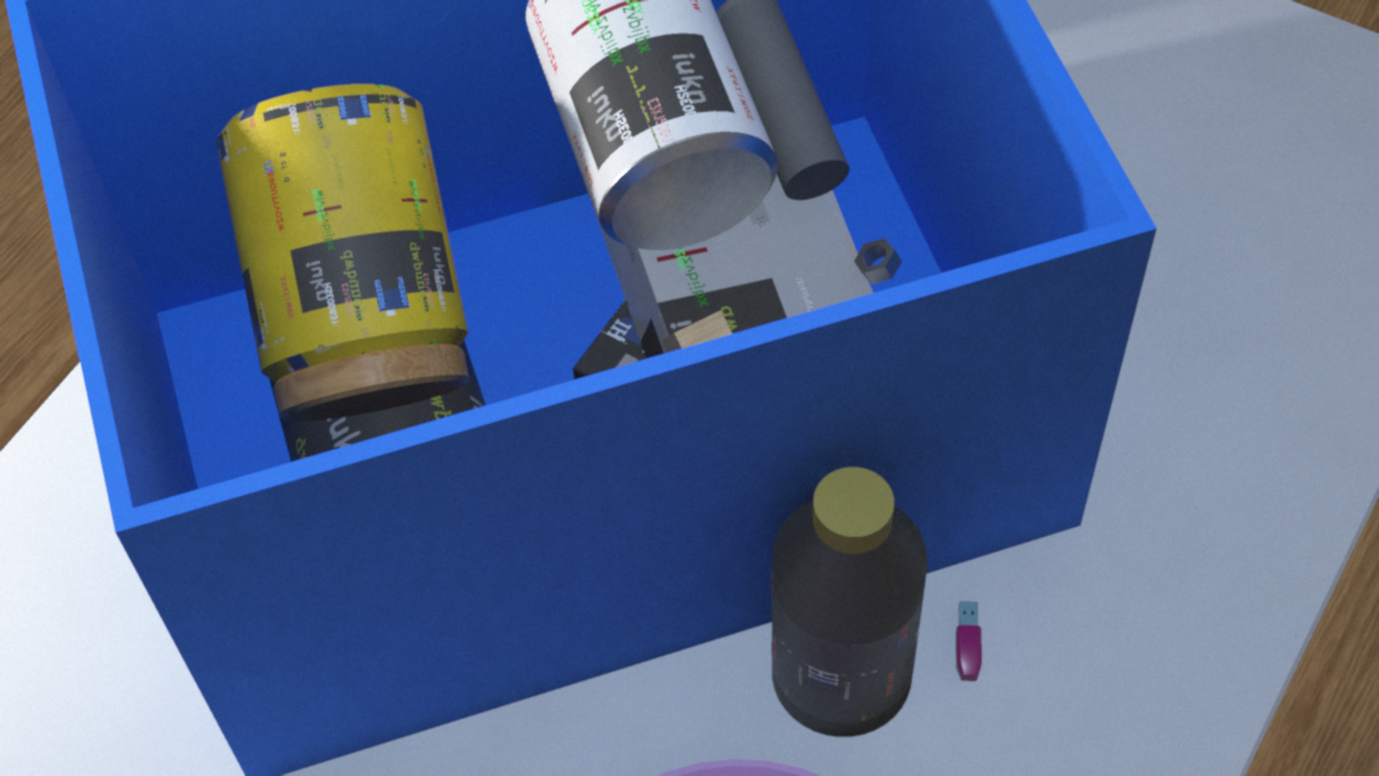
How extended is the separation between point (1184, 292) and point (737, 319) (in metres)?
0.263

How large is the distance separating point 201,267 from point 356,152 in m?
0.218

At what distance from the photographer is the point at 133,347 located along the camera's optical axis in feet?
2.841

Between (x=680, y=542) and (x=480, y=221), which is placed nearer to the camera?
(x=680, y=542)

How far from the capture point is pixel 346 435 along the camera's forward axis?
88.0 cm

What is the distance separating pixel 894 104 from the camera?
39.99 inches

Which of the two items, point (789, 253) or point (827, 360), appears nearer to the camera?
point (827, 360)

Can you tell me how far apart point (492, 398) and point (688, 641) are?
6.24 inches

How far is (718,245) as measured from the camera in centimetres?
88.0

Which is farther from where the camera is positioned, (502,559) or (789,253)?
(789,253)

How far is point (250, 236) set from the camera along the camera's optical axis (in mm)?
824

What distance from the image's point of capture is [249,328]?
1.015 metres

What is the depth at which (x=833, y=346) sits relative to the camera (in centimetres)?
75.6

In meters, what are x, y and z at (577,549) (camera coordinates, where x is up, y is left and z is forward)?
(-0.063, 0.043, 0.817)

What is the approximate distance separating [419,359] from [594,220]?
0.246m

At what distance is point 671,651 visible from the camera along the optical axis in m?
0.916

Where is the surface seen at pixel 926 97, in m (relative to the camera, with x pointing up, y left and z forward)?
(0.132, -0.108, 0.963)
